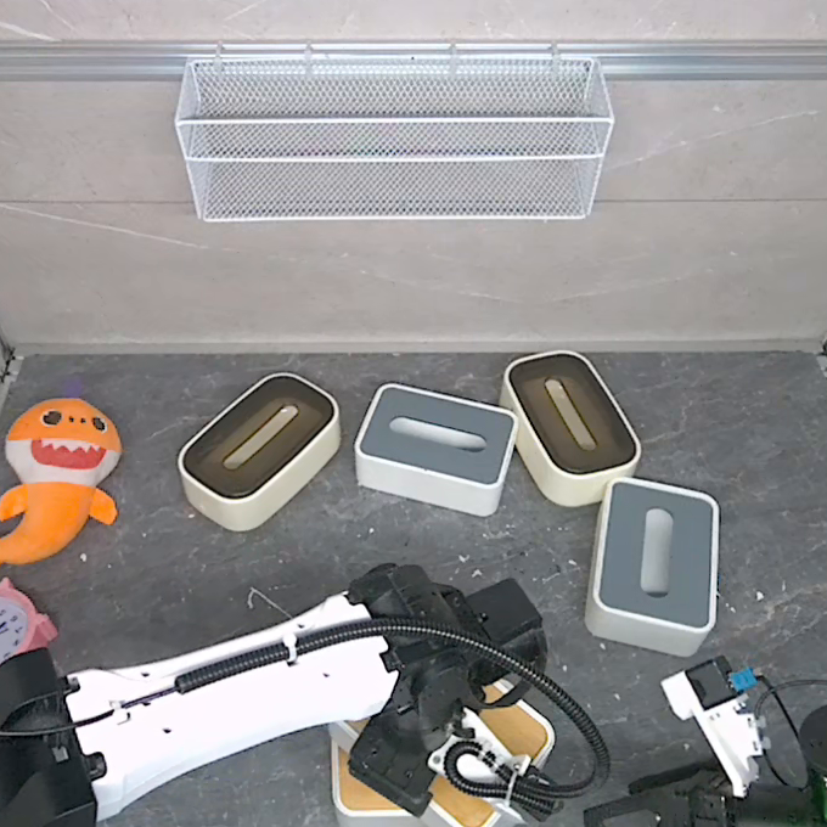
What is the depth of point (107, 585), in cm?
100.1
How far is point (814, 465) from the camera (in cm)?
111.6
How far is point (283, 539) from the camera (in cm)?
103.9
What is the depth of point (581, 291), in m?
1.204
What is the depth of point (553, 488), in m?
1.036
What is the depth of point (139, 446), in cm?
112.4
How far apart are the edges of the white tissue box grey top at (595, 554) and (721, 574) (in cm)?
13.4
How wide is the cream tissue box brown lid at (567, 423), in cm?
14.6
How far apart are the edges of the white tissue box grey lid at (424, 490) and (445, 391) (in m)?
0.135
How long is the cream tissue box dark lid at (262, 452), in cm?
22.2
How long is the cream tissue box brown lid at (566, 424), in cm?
22.2
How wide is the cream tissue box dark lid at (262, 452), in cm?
15.0
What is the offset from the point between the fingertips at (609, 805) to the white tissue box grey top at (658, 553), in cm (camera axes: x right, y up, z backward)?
13.5, 15.1, -31.0
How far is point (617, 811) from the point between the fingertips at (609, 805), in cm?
6.1
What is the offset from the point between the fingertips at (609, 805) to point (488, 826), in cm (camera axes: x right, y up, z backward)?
-9.0, -3.2, -3.6
